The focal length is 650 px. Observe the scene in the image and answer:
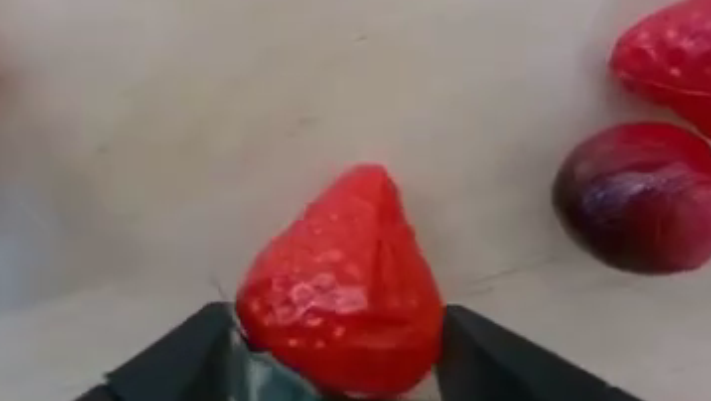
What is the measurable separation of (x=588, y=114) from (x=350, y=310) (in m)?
0.055

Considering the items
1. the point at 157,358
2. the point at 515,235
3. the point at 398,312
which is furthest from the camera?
the point at 515,235

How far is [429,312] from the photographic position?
0.341 feet

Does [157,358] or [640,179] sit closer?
[157,358]

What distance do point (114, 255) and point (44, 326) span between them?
0.021 m

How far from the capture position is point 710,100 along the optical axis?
0.331ft

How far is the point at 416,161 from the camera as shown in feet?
0.379

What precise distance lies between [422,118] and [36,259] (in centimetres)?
7.5

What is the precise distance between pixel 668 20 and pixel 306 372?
0.077m

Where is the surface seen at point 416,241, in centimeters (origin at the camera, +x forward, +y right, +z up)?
(11.9, 1.1, -0.8)

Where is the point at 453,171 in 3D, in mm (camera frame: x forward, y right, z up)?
(117, 17, 5)

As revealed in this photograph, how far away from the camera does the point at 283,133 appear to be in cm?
11.2

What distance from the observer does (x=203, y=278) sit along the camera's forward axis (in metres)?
0.117

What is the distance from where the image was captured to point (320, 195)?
11.3 centimetres

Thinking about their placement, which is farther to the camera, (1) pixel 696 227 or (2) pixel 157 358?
(1) pixel 696 227

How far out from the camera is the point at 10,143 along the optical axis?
0.108 m

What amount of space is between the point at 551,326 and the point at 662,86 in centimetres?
4.7

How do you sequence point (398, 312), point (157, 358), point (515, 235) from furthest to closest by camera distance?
point (515, 235) > point (398, 312) > point (157, 358)

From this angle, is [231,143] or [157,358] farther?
[231,143]

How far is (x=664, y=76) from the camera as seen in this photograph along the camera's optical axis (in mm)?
104

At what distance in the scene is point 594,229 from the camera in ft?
0.344

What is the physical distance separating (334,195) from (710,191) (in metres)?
0.056

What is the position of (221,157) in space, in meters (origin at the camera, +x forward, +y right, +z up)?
(0.112, -0.024, 0.007)
